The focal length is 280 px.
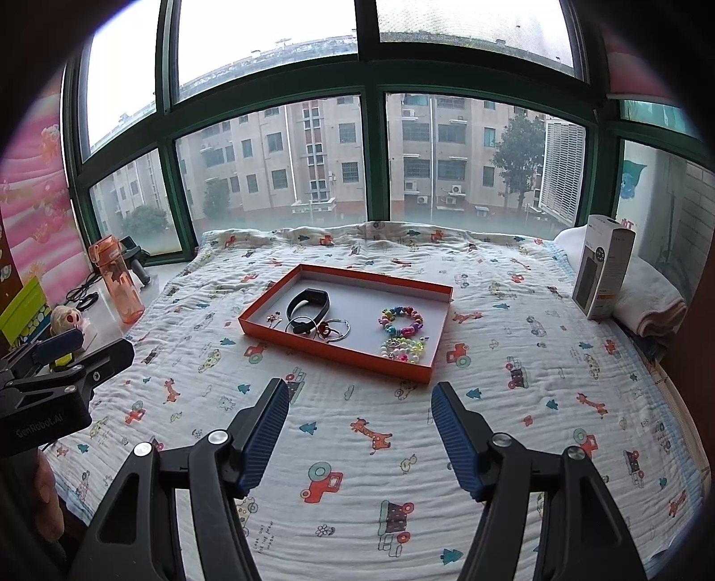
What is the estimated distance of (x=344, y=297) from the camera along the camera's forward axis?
48.6cm

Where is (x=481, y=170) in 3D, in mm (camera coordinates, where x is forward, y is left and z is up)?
(580, -309, 352)

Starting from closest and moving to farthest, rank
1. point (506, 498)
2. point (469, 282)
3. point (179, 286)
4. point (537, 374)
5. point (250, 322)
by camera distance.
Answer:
point (506, 498)
point (537, 374)
point (250, 322)
point (469, 282)
point (179, 286)

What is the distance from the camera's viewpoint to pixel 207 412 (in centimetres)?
29.3

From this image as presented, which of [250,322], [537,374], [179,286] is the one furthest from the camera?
[179,286]

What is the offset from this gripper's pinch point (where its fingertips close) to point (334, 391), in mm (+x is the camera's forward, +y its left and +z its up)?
(192, 30, -62)

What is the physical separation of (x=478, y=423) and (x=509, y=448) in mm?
15

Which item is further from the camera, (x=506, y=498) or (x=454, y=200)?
(x=454, y=200)

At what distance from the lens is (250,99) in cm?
48.9

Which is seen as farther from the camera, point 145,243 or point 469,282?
point 145,243

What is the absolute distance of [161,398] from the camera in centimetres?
30.7

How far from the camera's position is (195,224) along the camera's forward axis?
0.747 metres

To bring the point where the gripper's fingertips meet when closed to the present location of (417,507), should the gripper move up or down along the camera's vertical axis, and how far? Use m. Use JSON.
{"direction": "down", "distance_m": 0.142}

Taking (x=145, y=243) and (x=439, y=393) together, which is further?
(x=145, y=243)

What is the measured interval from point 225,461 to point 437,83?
0.693 metres

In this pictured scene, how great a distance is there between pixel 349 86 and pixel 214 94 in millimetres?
359

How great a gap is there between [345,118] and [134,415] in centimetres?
73.1

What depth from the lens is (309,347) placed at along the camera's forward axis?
1.212 ft

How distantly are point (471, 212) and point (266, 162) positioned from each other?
0.559 m

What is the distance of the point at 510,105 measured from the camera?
459 mm

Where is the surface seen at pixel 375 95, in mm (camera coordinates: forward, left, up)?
(480, -37, 481)

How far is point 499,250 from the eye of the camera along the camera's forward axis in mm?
598

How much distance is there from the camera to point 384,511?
0.644 ft

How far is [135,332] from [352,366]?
0.484 meters

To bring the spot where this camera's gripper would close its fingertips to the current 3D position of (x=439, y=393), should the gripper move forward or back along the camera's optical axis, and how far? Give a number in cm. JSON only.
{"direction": "back", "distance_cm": 2.1}

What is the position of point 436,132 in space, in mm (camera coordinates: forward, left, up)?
(541, -186, 424)

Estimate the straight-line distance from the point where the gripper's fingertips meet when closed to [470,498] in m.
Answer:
0.184
